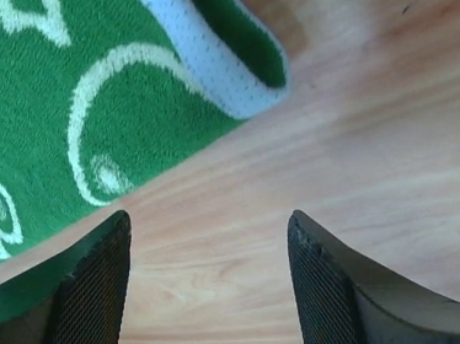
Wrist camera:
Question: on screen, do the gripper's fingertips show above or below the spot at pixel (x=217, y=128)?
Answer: Below

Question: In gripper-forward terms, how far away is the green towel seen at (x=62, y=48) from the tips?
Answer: Roughly 2.0 inches

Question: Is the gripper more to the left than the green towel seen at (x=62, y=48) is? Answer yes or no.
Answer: No

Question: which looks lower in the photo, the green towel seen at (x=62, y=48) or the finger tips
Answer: The finger tips

